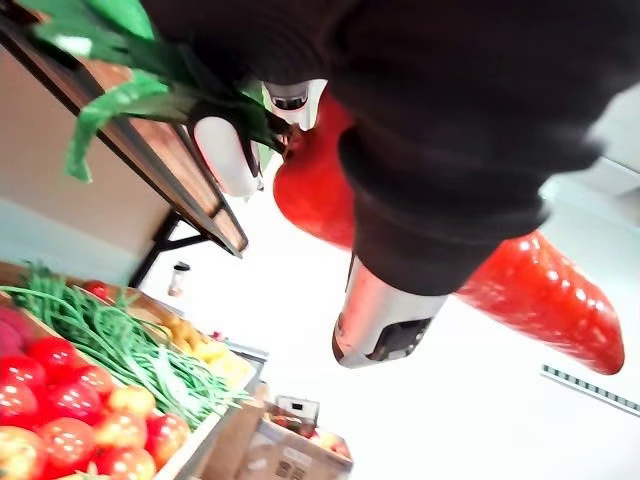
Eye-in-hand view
(1) Length of the straight line joining the surface at column 399, row 292 and the surface at column 620, row 73? Round it.
Solution: 6 cm
(2) Calculate the distance from the surface at column 513, row 224 to the surface at column 208, row 127. Round it.
Solution: 10 cm
(3) Depth of the surface at column 502, row 108 from the viewer? Round it.
Solution: 5 cm
(4) More than 10 cm between the camera and the surface at column 399, row 292?
Solution: no
(5) Please report the distance between the lens and the surface at column 620, row 73. Round it.
Solution: 4 cm
(6) how far is the surface at column 502, row 108 from the surface at column 36, row 301 in real life
Round it.
Solution: 70 cm
(7) What is the distance between the camera and the surface at column 513, row 224? Round it.
Solution: 6 cm
(8) Say the depth of the surface at column 208, row 127. Round it.
Solution: 11 cm
